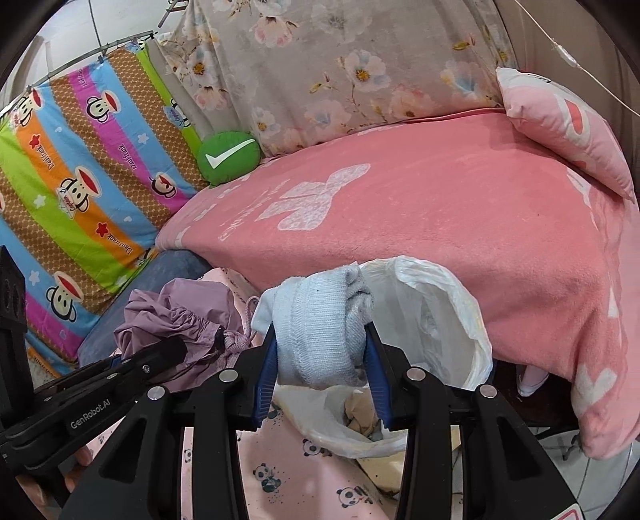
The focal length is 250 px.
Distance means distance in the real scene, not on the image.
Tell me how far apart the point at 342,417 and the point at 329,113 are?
1.01 m

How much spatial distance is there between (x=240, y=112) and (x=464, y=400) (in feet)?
4.42

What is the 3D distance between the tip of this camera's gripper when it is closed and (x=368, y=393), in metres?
0.33

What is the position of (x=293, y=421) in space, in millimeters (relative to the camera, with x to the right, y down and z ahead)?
(-27, 151, 212)

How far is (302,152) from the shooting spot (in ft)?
3.19

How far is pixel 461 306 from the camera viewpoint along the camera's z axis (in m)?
0.23

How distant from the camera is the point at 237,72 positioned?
0.81m

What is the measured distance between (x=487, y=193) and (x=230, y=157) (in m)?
1.19

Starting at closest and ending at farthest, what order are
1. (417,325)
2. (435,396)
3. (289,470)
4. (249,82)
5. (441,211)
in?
(435,396)
(289,470)
(441,211)
(417,325)
(249,82)

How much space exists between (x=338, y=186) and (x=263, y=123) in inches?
30.50

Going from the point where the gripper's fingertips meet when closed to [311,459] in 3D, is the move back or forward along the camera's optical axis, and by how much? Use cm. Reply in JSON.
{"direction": "forward", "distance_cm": 5.8}

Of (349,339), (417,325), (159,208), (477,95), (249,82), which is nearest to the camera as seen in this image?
(349,339)

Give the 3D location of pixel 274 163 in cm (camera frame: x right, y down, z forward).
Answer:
(-20.9, -46.9, 101.7)

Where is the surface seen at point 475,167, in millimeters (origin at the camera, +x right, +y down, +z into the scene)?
(283, -188, 364)

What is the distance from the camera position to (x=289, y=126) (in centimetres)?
100.0

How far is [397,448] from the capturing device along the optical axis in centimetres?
15.6

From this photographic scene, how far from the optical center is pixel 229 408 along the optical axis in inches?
2.55

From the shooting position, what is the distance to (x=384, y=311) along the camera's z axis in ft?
1.24

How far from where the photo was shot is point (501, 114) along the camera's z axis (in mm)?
502

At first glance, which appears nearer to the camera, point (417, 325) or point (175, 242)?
point (417, 325)

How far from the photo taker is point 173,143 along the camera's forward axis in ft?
3.27

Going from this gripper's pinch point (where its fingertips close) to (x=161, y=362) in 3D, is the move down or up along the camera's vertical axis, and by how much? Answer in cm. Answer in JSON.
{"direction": "down", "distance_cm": 1.9}

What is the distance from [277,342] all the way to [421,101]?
888 millimetres

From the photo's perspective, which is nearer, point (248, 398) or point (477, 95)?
point (248, 398)

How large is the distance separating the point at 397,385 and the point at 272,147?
1.28 meters

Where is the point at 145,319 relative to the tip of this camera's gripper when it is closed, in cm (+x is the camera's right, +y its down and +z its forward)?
(-11.8, -0.3, 0.4)

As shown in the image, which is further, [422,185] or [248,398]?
[422,185]
